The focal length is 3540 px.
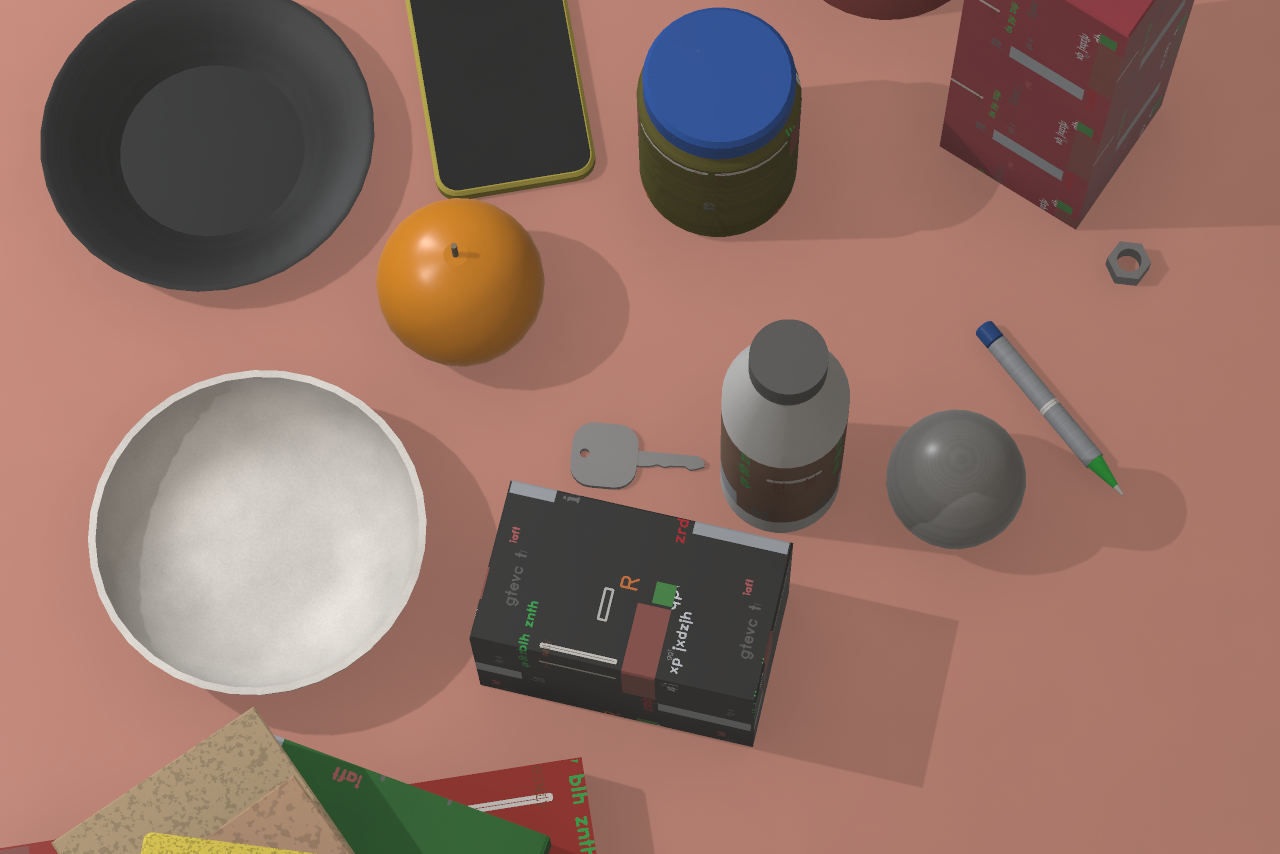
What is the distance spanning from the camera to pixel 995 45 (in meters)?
1.39

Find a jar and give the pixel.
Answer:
[718, 122]

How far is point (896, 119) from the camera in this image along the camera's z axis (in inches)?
59.83

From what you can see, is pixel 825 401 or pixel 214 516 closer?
pixel 825 401

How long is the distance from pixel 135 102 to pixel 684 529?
0.33 meters

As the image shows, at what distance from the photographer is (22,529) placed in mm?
1469

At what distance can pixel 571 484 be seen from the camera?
4.826 feet

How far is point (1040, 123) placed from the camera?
1430 mm

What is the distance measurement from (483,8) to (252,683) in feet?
1.04

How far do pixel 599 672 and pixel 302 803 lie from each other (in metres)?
0.14

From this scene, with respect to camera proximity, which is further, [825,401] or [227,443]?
[227,443]

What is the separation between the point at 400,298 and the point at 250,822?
254mm

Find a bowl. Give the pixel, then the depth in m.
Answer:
(257, 532), 1.462 m

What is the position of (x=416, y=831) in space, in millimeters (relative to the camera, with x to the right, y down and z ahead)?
(-87, 157, 1376)

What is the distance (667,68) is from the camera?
1.42 meters

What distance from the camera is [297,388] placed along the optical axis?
4.763 ft

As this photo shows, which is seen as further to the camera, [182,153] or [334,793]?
[182,153]

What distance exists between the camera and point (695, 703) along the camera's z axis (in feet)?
4.55

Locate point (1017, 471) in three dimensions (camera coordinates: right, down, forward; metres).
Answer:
(0.152, 0.018, 1.423)
